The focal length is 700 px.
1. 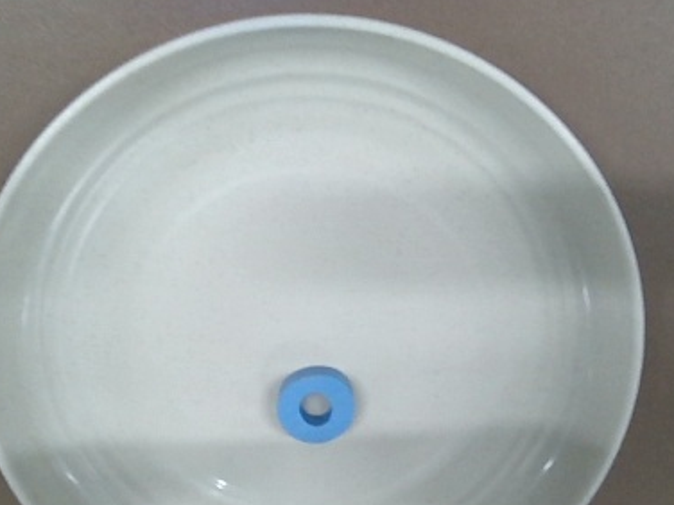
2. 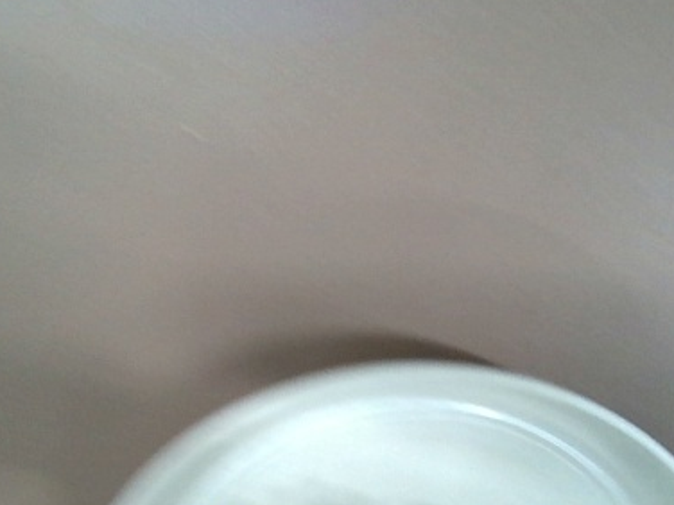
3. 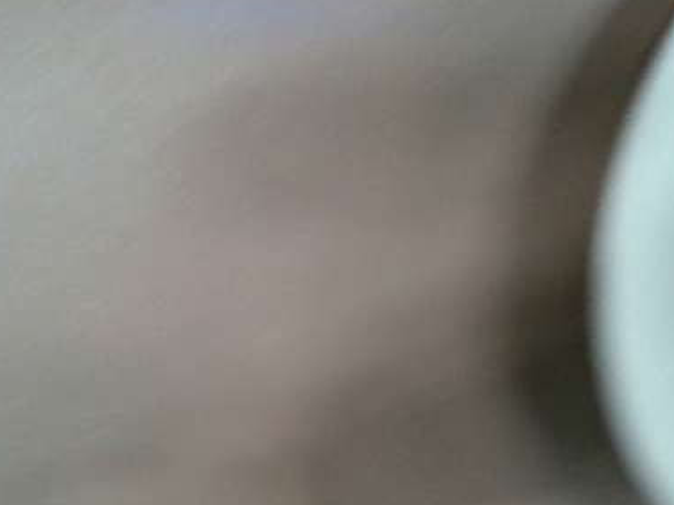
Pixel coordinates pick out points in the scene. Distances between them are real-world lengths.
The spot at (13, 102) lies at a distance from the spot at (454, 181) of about 10cm.
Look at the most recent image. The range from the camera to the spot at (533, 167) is 17cm.
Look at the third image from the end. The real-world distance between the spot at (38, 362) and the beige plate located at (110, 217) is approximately 5cm.
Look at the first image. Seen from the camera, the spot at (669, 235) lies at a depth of 22cm.
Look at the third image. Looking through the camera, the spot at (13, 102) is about 16cm away.
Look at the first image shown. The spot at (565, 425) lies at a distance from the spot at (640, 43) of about 12cm.
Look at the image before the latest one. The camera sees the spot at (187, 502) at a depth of 19cm.
